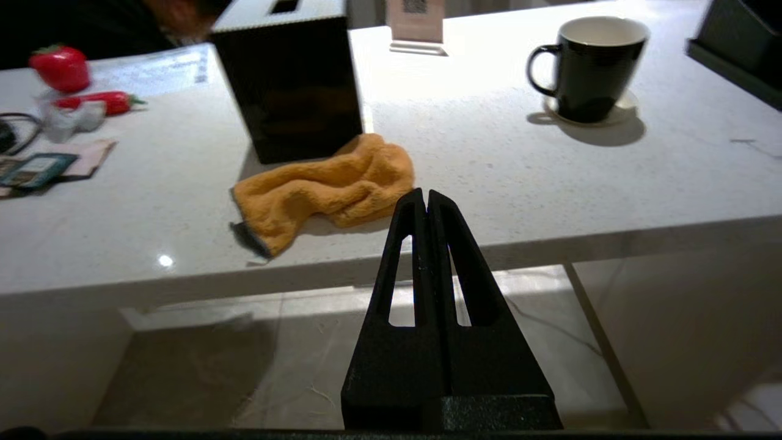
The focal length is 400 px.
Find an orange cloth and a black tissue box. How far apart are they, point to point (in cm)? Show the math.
Orange cloth: at (324, 192), depth ≈ 36.6 cm
Black tissue box: at (293, 80), depth ≈ 39.5 cm
Difference in the image plane ≈ 12.1 cm
Depth difference = 39.5 - 36.6 = 2.9 cm
Straight-line distance = sqrt(difference in the image plane^2 + depth difference^2) = sqrt(12.1^2 + 2.9^2) = 12.4 cm
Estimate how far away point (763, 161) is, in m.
0.391
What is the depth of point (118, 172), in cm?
48.0
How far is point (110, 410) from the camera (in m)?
1.105
